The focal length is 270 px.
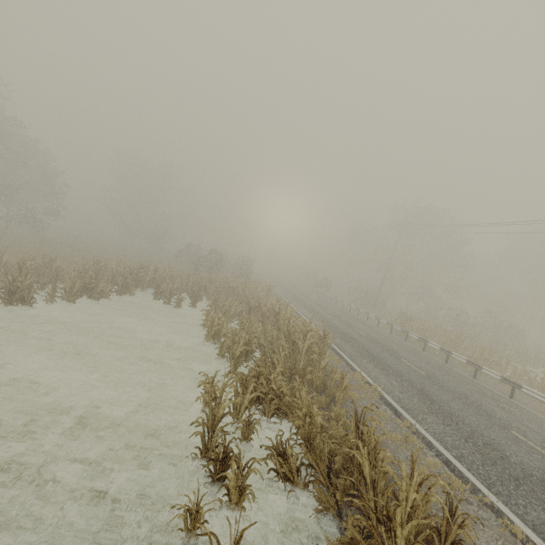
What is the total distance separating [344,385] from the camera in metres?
8.55

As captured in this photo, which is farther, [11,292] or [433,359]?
[433,359]

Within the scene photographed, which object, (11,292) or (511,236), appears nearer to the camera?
(11,292)

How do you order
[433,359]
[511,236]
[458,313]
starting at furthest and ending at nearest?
[511,236]
[458,313]
[433,359]

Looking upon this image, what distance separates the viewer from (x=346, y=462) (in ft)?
20.2

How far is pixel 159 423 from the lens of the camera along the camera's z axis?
735cm

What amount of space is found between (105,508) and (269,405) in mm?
4068

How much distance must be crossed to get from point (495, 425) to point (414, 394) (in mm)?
2474

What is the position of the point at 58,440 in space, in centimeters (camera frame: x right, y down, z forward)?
(-480, 377, 611)

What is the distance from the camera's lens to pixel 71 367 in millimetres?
9094

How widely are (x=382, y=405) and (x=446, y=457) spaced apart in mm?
2474

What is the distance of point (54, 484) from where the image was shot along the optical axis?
512 cm

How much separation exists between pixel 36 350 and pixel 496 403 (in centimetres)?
1808

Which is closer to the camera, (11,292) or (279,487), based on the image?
(279,487)

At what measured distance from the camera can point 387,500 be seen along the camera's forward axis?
3.53 metres

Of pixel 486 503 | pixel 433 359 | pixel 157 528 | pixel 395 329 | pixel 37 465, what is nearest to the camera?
pixel 157 528

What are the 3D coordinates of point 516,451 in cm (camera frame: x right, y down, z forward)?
(700, 514, 782)

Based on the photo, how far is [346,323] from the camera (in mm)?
21766

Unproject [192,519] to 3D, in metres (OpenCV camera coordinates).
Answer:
(-1.27, 3.92, 4.34)
